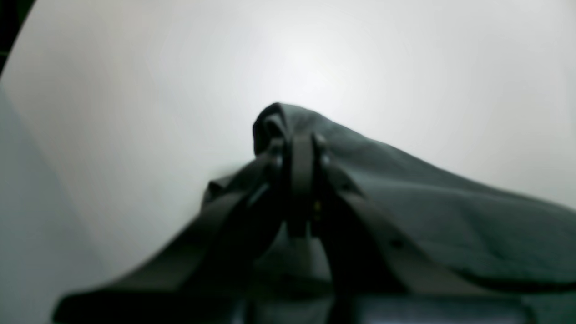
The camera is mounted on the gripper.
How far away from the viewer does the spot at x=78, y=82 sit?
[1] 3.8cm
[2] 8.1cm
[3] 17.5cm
3
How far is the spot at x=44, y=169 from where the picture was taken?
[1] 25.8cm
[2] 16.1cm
2
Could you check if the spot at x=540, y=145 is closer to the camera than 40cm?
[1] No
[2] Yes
2
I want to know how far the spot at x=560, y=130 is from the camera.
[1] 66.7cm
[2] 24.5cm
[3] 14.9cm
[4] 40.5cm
2
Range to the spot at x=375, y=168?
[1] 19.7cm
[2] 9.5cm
1
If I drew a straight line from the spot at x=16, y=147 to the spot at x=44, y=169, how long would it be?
2.3cm
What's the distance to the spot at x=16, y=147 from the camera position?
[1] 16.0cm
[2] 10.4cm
1
